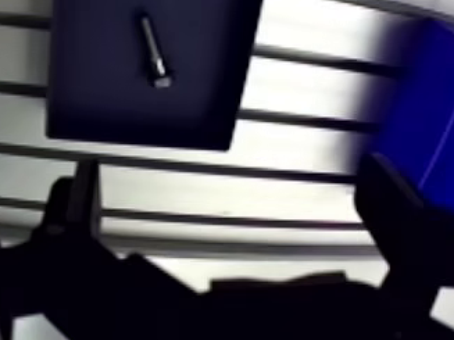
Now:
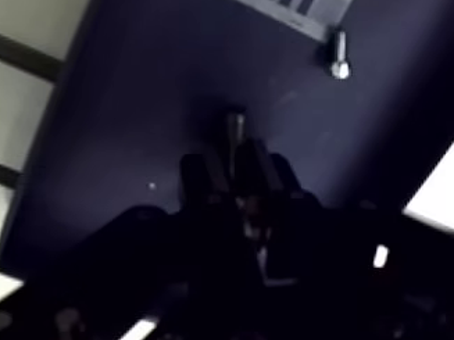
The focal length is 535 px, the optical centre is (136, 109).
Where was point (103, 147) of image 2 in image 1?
[87, 56]
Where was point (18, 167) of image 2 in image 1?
[47, 83]
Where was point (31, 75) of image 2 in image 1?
[40, 30]
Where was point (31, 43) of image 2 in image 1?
[35, 13]
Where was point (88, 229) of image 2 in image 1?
[94, 108]
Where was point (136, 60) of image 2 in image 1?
[88, 5]
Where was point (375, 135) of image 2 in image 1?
[231, 7]
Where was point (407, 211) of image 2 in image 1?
[283, 50]
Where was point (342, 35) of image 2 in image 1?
out of view
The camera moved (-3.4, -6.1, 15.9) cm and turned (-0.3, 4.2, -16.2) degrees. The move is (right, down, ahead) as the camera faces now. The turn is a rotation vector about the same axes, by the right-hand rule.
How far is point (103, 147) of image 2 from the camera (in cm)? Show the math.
In image 1: (87, 56)
Lens distortion: small
Without the rotation = (87, 56) rotated by (0.3, -4.2, 16.2) degrees = (65, 36)
Shift in y = 36 - 147 = -111 px
Pixels from centre = 36 - 109 = -73 px
Depth = (focal length · move down - pixels from centre · move ahead) / shift = (535 · (-6.1) - (-73) · 15.9) / (-111) = (-3263.5 - (-1160.7)) / (-111) = -2102.8 / (-111) = 18.9 cm
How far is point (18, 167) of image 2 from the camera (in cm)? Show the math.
In image 1: (47, 83)
Lens distortion: small
Without the rotation = (47, 83) rotated by (0.3, -4.2, 16.2) degrees = (18, 50)
Shift in y = 50 - 167 = -117 px
Pixels from centre = 50 - 109 = -59 px
Depth = (focal length · move down - pixels from centre · move ahead) / shift = (535 · (-6.1) - (-59) · 15.9) / (-117) = (-3263.5 - (-938.1)) / (-117) = -2325.4 / (-117) = 19.9 cm
